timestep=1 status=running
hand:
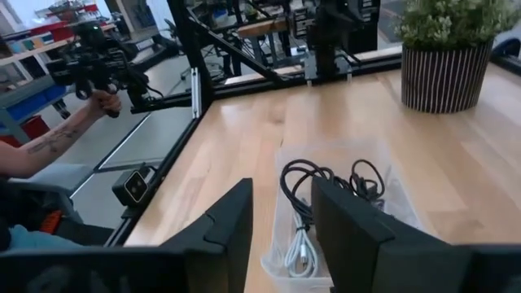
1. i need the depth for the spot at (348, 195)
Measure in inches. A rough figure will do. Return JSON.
{"value_in": 3}
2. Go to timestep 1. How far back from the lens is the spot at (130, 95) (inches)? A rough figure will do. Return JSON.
{"value_in": 33}
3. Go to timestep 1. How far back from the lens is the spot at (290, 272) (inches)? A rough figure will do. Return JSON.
{"value_in": 11}
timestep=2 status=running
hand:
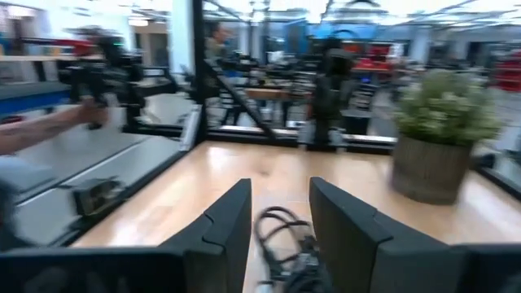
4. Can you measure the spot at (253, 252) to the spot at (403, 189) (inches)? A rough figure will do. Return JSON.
{"value_in": 13}
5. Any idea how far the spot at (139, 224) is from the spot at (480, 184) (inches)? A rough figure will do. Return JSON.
{"value_in": 27}
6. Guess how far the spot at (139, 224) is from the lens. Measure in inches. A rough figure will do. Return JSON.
{"value_in": 15}
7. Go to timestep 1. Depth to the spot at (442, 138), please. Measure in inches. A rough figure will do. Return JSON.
{"value_in": 17}
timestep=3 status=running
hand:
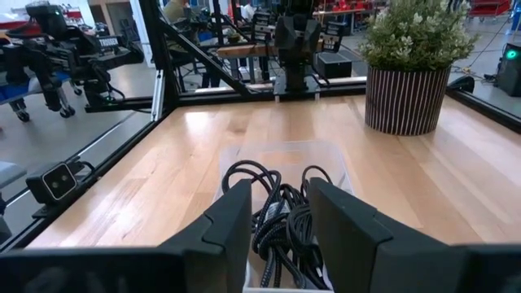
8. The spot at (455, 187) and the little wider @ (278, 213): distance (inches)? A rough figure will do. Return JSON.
{"value_in": 10}
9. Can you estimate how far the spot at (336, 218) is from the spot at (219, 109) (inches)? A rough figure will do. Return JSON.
{"value_in": 25}
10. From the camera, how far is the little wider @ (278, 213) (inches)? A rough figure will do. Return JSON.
{"value_in": 10}
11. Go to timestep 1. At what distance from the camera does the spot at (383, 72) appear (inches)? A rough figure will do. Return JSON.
{"value_in": 27}
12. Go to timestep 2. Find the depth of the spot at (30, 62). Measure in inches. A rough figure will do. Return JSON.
{"value_in": 110}
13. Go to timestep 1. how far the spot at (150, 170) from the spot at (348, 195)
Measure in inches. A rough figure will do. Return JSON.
{"value_in": 19}
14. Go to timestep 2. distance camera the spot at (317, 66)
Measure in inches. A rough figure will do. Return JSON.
{"value_in": 24}
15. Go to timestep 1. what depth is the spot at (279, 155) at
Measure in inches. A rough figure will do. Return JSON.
{"value_in": 19}
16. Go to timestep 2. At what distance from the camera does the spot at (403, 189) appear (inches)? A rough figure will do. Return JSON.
{"value_in": 20}
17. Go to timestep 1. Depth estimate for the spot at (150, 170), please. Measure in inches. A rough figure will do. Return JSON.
{"value_in": 20}
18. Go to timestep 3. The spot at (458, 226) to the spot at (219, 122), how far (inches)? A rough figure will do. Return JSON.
{"value_in": 19}
